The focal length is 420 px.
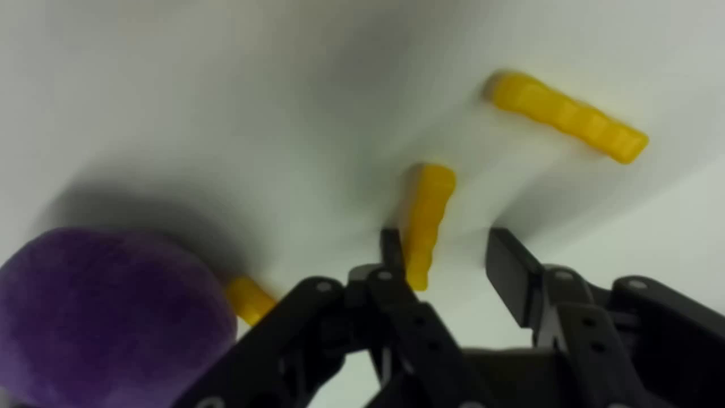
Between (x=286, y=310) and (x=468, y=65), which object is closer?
(x=286, y=310)

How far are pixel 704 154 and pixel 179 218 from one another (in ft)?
0.67

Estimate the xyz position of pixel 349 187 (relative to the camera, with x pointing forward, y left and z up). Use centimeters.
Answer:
(16.4, 0.6, 0.7)

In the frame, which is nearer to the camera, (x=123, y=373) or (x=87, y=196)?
(x=123, y=373)

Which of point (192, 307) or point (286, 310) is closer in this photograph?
point (286, 310)

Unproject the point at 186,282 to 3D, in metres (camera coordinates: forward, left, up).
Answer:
(0.141, 0.060, -0.026)

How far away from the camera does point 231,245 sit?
0.18 meters

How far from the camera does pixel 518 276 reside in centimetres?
13.6

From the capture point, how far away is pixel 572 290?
0.12 meters

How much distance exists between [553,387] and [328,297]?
2.29 inches

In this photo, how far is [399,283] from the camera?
12.3 cm

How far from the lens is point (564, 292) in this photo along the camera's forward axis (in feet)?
0.39

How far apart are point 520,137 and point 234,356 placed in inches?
4.73

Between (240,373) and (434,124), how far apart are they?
104 millimetres

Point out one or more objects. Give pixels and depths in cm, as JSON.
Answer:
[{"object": "fry plush toy", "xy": [429, 221], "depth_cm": 16.3}]

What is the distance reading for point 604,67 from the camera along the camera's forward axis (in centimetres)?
14.0

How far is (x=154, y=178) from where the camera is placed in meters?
0.17

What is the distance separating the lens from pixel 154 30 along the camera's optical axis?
0.456ft
